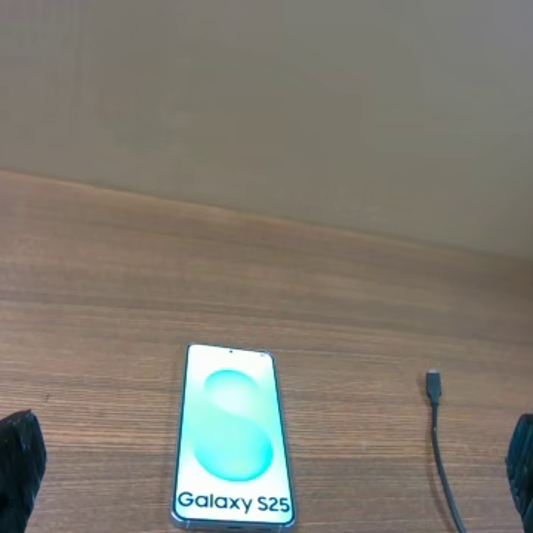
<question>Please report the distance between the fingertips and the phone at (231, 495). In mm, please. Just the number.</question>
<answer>200</answer>
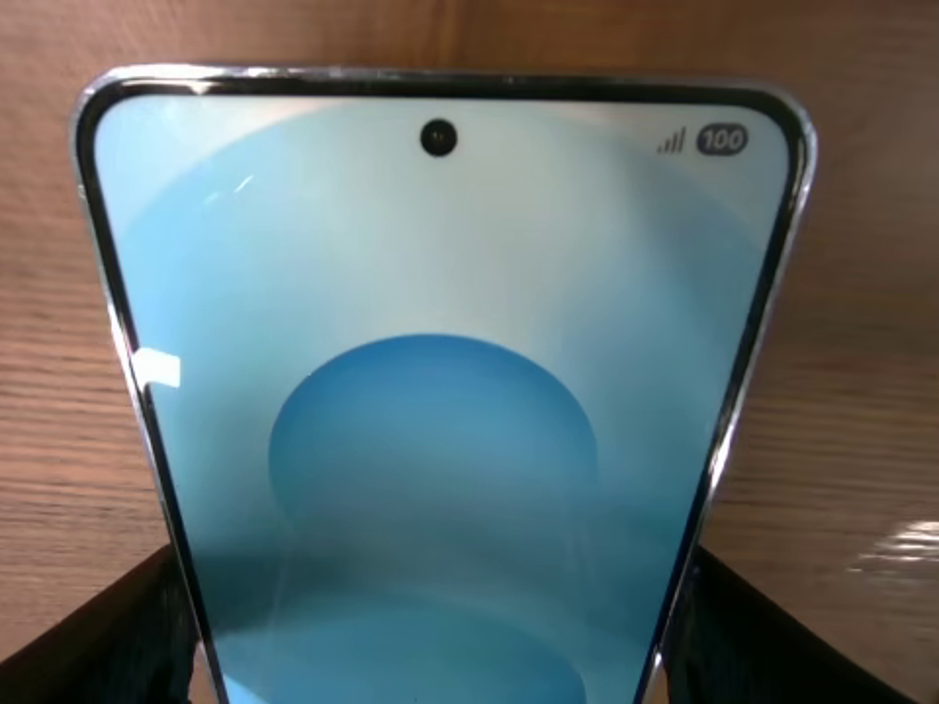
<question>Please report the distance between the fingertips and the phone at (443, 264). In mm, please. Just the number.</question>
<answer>52</answer>
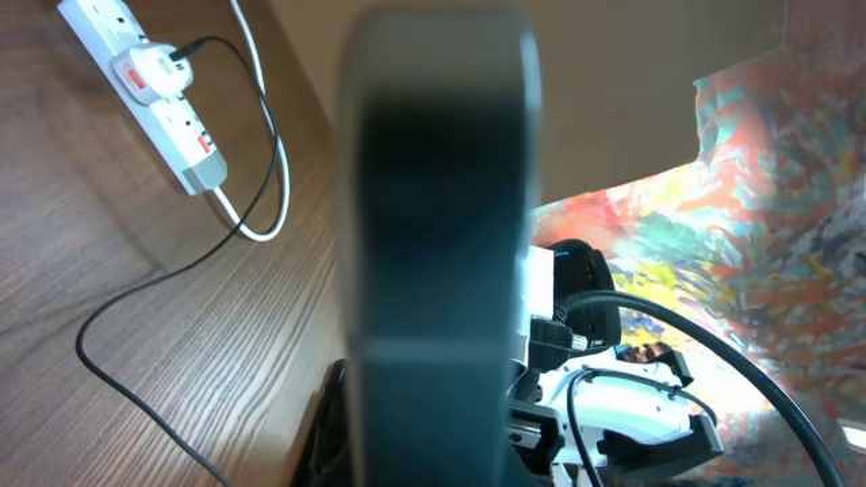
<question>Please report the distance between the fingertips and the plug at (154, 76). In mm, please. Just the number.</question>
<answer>445</answer>
